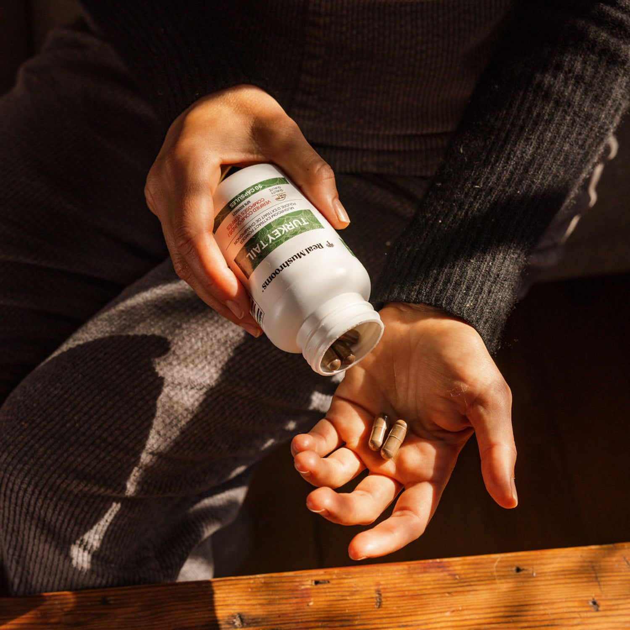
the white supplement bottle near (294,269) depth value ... 39 cm
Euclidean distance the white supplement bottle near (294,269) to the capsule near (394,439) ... 10 cm
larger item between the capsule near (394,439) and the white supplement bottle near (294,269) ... The white supplement bottle
